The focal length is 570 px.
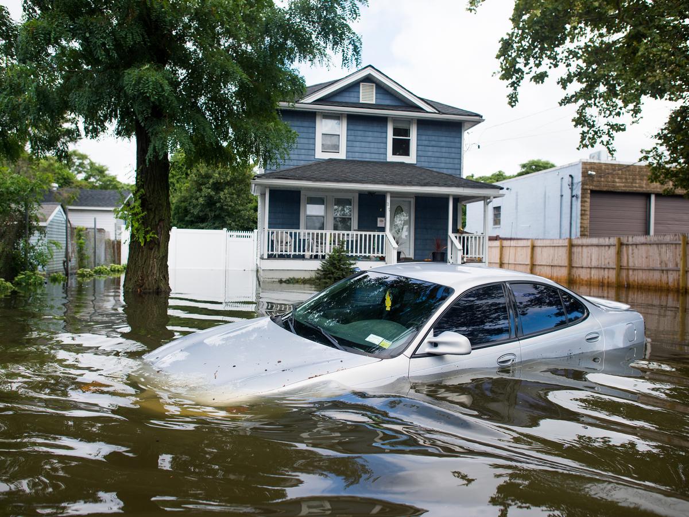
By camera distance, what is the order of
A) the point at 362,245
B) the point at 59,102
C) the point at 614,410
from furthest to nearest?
the point at 362,245
the point at 59,102
the point at 614,410

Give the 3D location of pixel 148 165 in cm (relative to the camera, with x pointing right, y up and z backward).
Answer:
(-403, 190, -1173)

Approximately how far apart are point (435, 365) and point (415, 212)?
56.0 ft

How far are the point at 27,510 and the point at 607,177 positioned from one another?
96.8 feet

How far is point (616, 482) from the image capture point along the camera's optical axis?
3.04 m

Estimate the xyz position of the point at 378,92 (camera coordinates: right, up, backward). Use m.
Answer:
(1.27, 6.27, -21.53)

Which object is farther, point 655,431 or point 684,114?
point 684,114

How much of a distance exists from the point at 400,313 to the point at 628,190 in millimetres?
27511

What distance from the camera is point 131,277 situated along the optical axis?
11.9 m

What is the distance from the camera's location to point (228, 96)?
1169 centimetres

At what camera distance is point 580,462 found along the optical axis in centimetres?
332

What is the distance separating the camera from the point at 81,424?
3611 mm

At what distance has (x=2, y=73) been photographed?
1150 centimetres

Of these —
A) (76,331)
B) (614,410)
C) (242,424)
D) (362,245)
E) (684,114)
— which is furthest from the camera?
(362,245)

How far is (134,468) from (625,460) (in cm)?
280

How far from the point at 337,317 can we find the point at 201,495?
99.2 inches

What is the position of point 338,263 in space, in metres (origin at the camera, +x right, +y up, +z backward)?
(-0.19, -0.15, -18.00)

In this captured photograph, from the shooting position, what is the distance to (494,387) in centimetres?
461

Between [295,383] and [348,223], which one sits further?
[348,223]

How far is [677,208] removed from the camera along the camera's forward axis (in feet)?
94.6

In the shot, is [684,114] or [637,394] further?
[684,114]

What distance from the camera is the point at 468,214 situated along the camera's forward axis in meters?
37.6

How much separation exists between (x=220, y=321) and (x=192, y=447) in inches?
232
